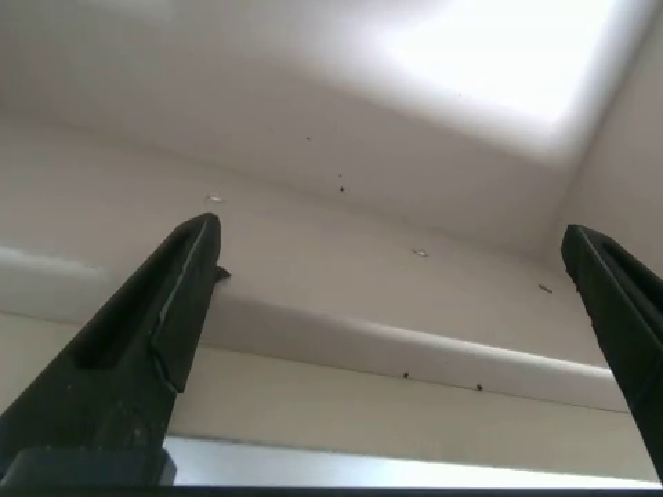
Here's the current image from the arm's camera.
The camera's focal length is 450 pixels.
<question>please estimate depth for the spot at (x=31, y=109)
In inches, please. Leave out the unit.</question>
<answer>8.8</answer>
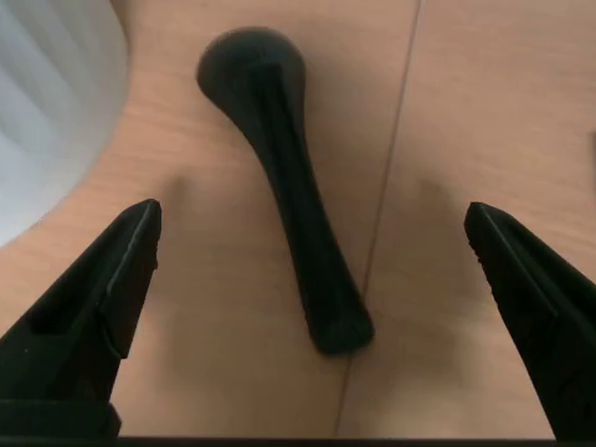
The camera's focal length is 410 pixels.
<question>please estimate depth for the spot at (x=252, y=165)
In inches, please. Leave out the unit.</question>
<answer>6.6</answer>
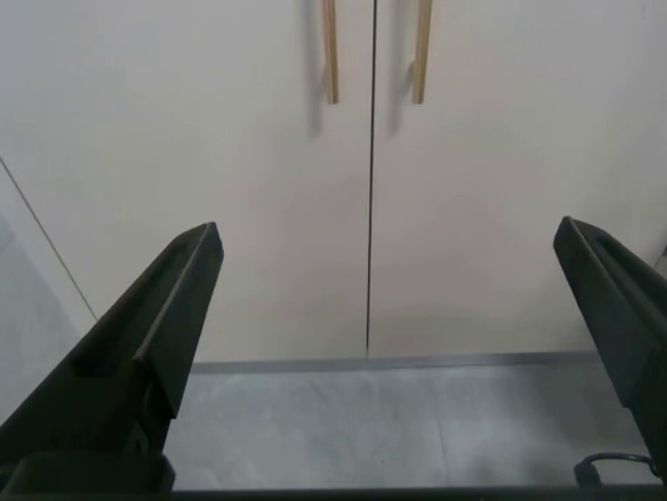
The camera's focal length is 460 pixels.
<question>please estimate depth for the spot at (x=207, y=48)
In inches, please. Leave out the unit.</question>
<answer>15.4</answer>
